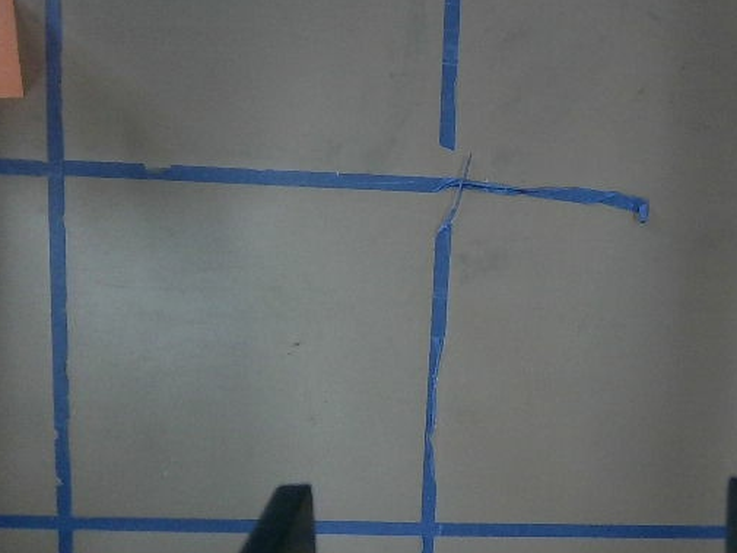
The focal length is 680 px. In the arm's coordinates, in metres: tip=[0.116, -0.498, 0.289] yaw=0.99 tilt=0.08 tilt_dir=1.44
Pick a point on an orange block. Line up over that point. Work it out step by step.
Orange block: at (6, 32)
Where the gripper would land: (456, 311)
Error right in the image ≈ -0.264 m
Error up in the image ≈ 0.178 m
Image right, in the arm's axes = (cos(yaw), sin(yaw)) = (cos(0.99), sin(0.99)) = (0.549, 0.836)
Image up, in the arm's axes = (-sin(yaw), cos(yaw)) = (-0.836, 0.549)
Move = error right × image right + error up × image up = -0.264 × (0.549, 0.836) + 0.178 × (-0.836, 0.549) = (-0.294, -0.123) m
New position = tip + move = (0.116, -0.498) + (-0.294, -0.123) = (-0.178, -0.621) m
Length of the move = √((-0.294)² + (-0.123)²) = 0.319 m
Lined up before the move (within 0.02 m)? 0.319 ≥ 0.02, so no
